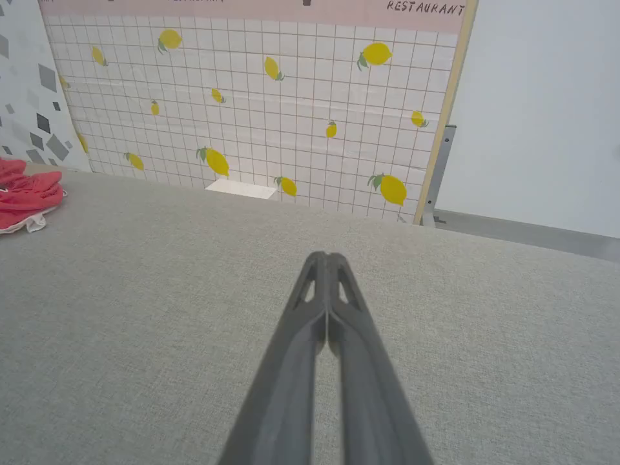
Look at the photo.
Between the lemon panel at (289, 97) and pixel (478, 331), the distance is 31.6 in.
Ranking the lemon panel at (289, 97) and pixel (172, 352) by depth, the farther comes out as the lemon panel at (289, 97).
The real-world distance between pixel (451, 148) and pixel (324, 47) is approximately 20.0 in.
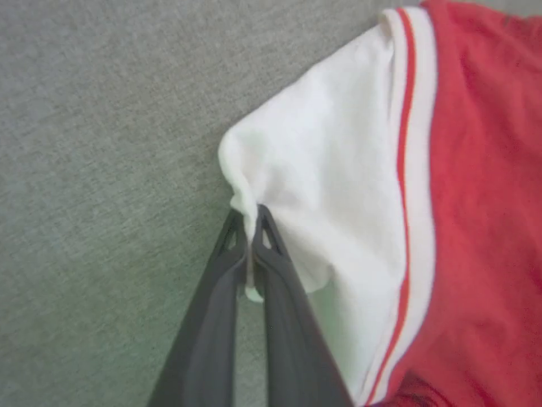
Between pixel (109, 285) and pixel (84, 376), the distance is 1.4 in.
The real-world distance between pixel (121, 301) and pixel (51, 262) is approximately 1.1 in.
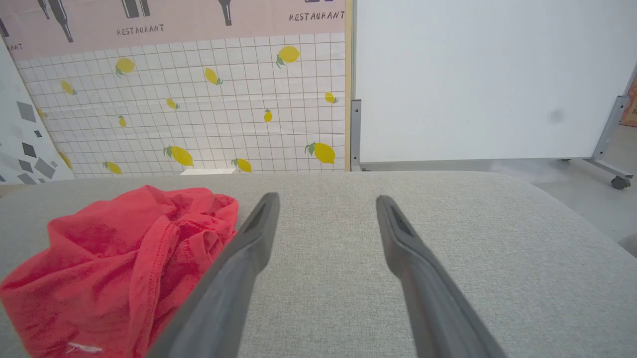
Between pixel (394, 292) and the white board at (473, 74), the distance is 42.0 in.
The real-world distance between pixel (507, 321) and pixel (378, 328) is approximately 4.3 in.
